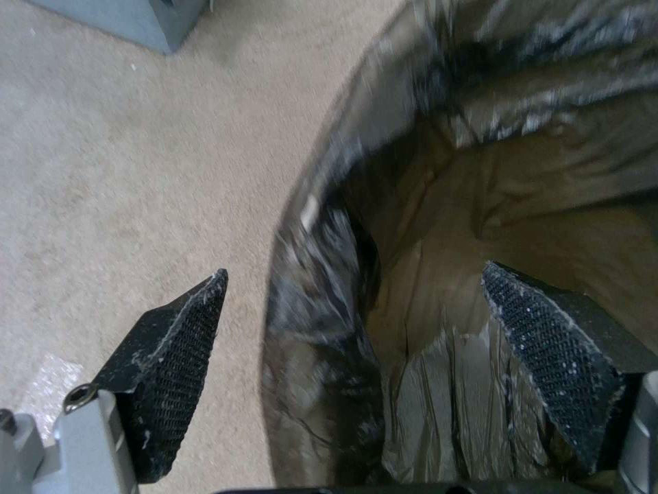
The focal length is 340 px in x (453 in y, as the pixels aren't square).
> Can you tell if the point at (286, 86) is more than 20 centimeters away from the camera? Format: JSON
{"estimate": true}
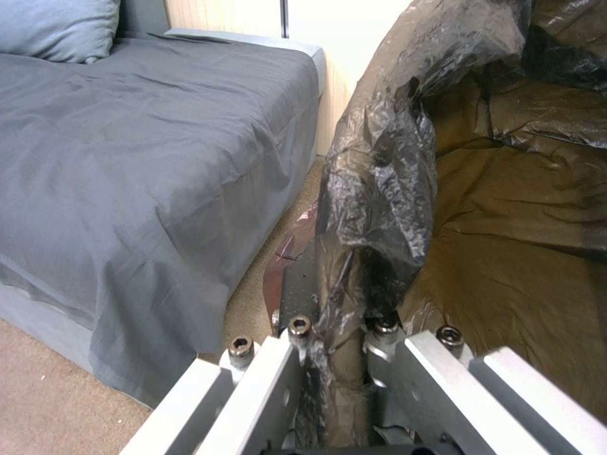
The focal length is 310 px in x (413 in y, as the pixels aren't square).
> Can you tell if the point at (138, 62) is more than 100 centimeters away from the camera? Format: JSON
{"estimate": false}
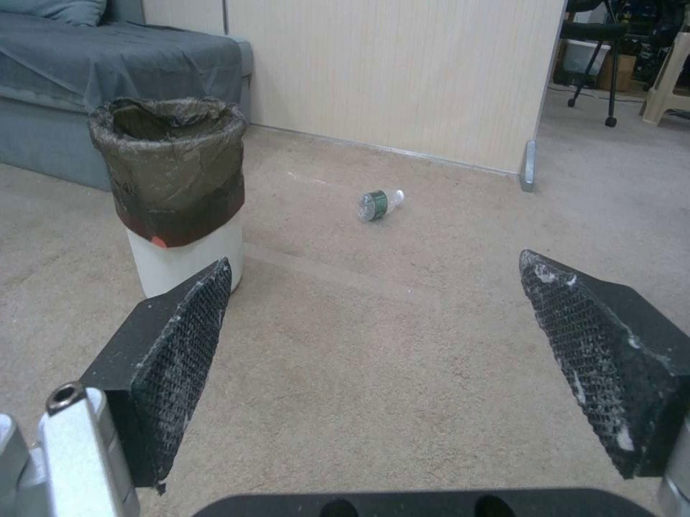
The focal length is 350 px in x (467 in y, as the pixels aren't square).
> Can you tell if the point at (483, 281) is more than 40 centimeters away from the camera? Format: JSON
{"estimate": true}
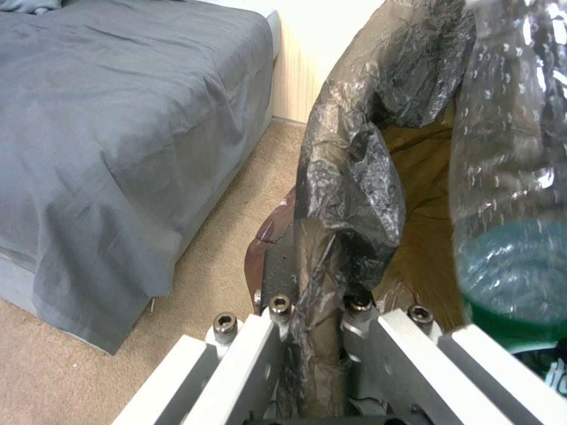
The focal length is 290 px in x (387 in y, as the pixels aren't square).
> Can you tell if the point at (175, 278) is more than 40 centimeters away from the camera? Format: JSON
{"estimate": true}
